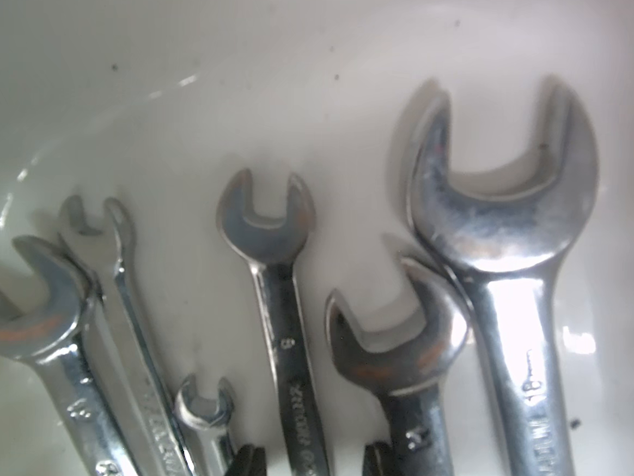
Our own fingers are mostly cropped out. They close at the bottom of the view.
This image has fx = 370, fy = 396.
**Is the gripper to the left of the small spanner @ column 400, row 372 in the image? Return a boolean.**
True

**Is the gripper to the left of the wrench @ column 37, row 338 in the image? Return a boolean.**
False

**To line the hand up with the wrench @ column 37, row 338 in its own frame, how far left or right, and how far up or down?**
6.5 cm left and 3.3 cm up

